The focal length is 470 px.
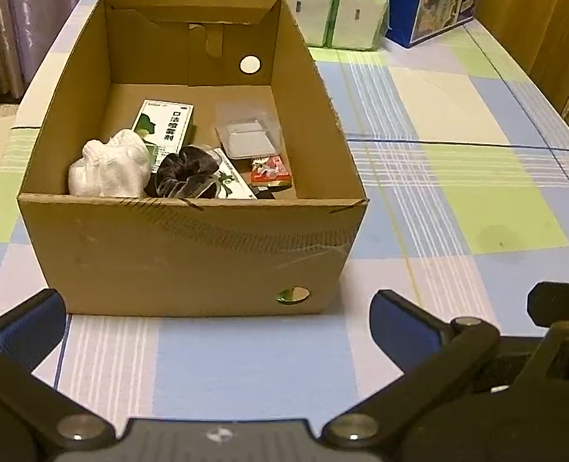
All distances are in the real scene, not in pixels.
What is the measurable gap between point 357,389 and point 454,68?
0.573m

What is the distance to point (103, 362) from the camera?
320 millimetres

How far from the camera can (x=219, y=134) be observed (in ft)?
1.661

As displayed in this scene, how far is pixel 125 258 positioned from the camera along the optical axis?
0.953 ft

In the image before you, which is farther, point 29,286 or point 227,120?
point 227,120

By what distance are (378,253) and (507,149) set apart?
291 millimetres

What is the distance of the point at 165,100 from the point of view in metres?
0.539

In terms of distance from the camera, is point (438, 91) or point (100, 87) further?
point (438, 91)

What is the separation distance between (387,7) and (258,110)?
28.6cm

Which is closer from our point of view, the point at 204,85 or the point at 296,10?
the point at 204,85

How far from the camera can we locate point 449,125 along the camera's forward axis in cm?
59.3

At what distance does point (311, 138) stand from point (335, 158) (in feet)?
0.241

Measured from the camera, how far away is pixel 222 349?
0.346 meters

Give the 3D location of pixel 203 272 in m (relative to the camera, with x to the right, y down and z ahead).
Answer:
(-0.054, 0.028, 0.312)

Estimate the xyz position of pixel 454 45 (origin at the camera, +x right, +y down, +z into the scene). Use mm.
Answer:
(319, -325, 764)

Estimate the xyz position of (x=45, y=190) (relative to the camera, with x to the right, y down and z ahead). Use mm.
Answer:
(-165, -26, 293)

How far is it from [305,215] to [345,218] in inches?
1.07

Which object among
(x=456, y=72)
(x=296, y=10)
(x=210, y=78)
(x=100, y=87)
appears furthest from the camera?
(x=456, y=72)

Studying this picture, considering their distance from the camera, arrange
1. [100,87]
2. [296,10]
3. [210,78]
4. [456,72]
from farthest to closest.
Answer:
[456,72] > [296,10] > [210,78] > [100,87]

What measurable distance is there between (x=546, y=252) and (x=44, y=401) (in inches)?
20.44

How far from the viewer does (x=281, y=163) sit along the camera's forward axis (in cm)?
47.4

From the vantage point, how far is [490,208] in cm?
49.9

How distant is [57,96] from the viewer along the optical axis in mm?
315
